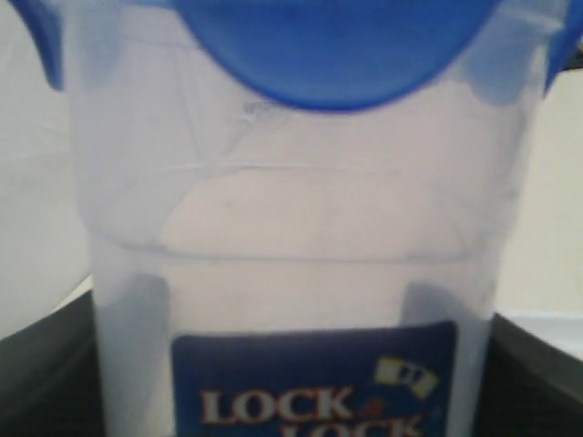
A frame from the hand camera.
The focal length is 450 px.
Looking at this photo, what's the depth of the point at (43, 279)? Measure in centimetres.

46 centimetres.

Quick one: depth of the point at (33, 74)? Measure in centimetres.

46 centimetres.

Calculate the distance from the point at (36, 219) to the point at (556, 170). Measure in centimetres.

52 centimetres.

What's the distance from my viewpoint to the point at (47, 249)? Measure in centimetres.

46 centimetres.

